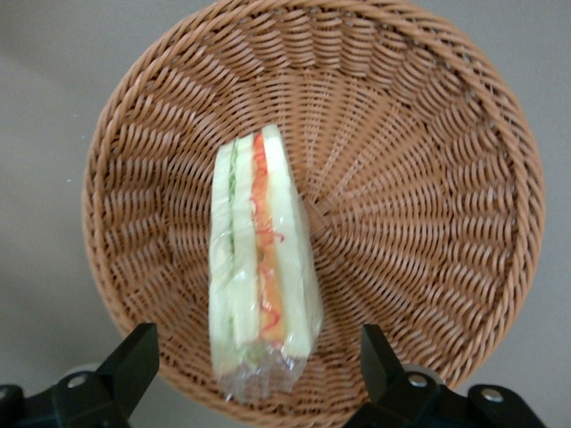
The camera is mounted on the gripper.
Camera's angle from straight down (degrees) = 11°
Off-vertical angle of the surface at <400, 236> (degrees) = 83°
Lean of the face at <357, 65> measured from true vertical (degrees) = 29°
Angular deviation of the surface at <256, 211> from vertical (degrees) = 52°
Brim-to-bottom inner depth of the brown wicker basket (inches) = 1.8 inches
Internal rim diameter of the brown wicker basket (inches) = 10.7 inches
